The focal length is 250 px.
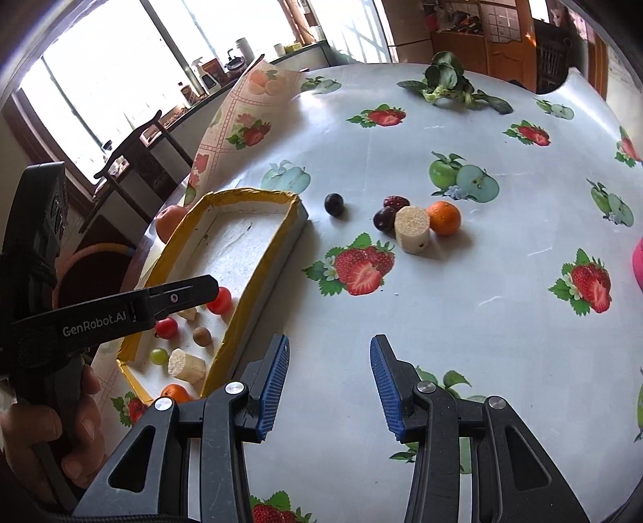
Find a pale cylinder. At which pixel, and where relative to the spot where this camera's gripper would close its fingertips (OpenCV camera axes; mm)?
(411, 228), offset (77, -81, 91)

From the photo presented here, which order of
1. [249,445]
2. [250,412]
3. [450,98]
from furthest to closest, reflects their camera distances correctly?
1. [450,98]
2. [249,445]
3. [250,412]

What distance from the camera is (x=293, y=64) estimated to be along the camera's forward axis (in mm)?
1156

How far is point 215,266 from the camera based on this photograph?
31.7cm

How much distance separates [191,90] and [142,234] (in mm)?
828

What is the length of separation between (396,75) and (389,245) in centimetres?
39.5

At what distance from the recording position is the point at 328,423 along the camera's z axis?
6.88 inches

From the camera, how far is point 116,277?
101.1 cm

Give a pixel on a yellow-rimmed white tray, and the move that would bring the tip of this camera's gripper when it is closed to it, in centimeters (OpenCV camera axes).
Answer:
(257, 282), offset (-6.9, -3.1, 10.6)

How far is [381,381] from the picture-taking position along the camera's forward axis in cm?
9.5

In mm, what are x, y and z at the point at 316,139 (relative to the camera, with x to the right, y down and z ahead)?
(-18, -221, 357)

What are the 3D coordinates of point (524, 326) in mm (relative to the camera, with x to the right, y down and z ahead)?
(166, 42, 157)

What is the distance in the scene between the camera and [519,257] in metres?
0.189

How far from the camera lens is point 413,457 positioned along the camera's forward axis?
0.136 m

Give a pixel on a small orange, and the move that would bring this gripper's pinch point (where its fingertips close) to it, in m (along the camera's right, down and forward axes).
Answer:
(176, 392), offset (-0.159, 0.085, 0.074)

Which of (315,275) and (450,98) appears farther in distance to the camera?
(450,98)

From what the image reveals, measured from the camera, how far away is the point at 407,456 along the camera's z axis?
5.44 inches

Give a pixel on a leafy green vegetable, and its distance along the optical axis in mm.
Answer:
[448, 87], 298 mm

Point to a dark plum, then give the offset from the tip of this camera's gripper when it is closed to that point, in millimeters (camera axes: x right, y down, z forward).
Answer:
[334,204], offset (7, -120, 152)

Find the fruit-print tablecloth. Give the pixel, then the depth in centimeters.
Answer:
[502, 282], 18.6 centimeters

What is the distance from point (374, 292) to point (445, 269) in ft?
0.233

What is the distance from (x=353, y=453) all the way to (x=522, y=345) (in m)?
0.160

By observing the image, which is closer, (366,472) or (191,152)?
(366,472)
